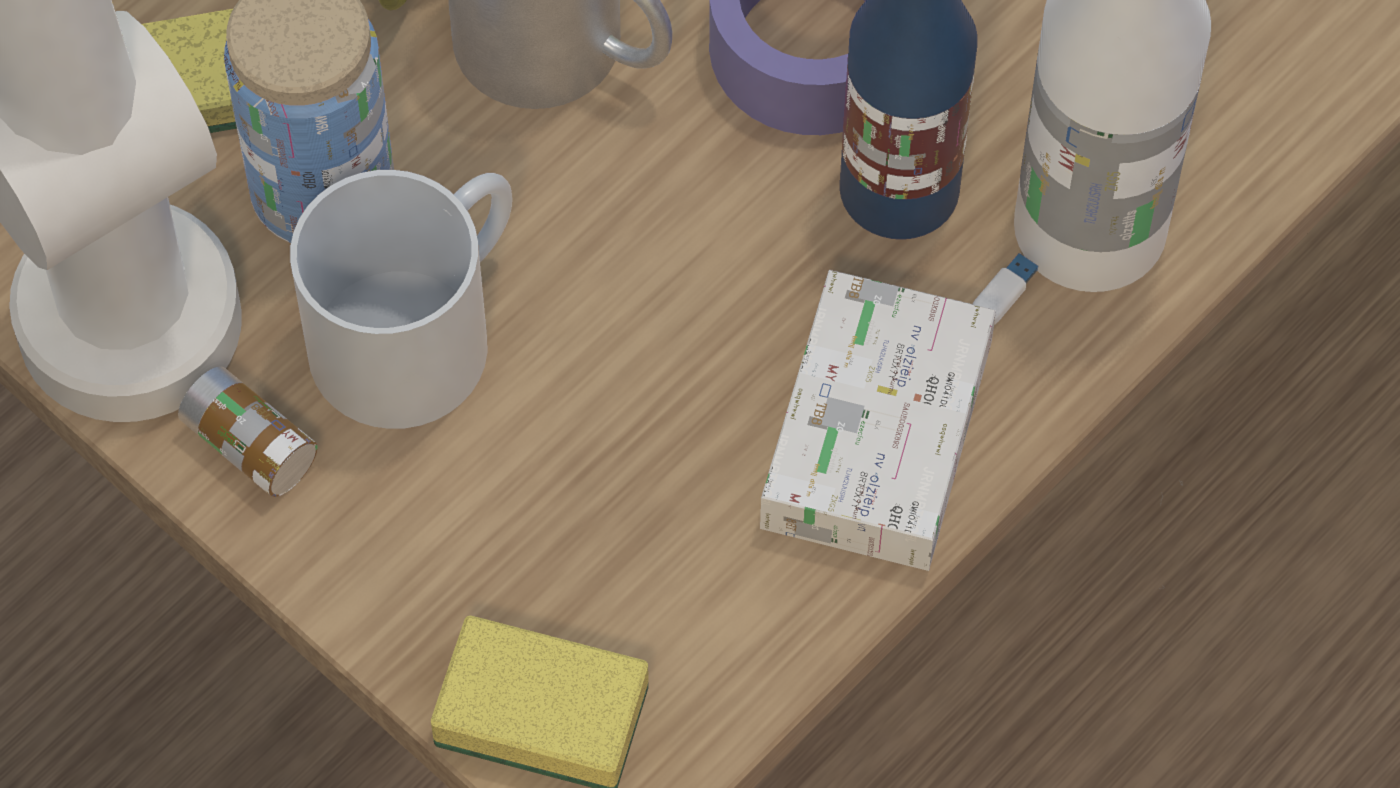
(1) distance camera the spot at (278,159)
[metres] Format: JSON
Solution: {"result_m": 1.9}
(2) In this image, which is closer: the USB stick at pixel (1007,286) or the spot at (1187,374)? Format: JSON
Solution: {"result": "USB stick at pixel (1007,286)"}
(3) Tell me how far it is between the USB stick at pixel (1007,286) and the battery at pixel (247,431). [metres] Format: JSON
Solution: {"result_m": 0.4}
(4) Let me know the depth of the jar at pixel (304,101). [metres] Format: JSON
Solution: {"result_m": 1.9}
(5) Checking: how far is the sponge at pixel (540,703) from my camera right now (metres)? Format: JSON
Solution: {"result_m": 1.8}
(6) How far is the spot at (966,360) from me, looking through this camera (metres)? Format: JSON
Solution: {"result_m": 1.9}
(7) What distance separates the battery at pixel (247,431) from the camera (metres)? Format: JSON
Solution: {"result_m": 1.9}
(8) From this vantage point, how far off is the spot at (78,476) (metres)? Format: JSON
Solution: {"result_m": 3.0}
